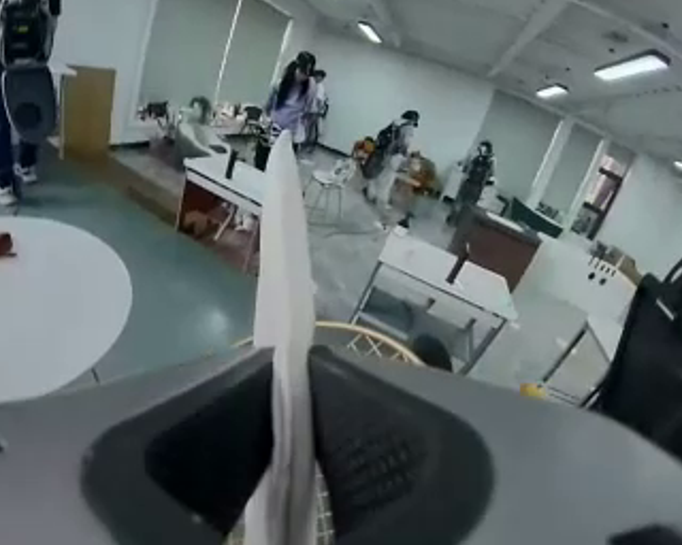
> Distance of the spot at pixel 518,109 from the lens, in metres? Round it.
4.99 metres
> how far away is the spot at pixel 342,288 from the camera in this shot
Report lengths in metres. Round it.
2.62 metres
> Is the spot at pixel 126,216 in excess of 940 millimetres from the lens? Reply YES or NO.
YES
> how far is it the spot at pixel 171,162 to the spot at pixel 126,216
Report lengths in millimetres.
1868 millimetres
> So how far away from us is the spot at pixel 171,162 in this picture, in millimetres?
3314 millimetres
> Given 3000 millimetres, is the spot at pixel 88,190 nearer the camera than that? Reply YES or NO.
YES
